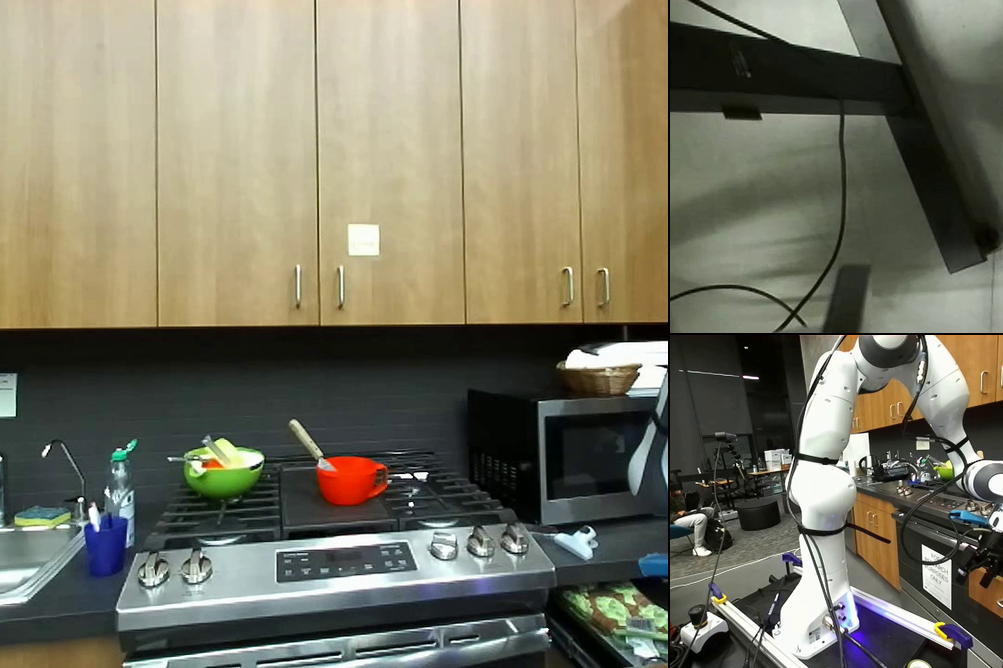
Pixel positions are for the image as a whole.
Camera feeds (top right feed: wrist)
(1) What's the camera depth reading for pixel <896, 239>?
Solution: ~45.3 inches.
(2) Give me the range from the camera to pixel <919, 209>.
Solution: ~44.3 inches.
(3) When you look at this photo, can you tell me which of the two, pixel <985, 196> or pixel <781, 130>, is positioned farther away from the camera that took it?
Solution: Pixel <781, 130>.
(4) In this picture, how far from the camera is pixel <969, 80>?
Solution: ~41.8 inches.
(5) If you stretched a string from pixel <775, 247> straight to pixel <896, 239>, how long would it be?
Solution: ~10.6 inches.
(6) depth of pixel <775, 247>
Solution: ~51.2 inches.
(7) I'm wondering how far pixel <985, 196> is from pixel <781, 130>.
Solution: ~16.6 inches.
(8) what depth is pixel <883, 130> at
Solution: ~45.4 inches.
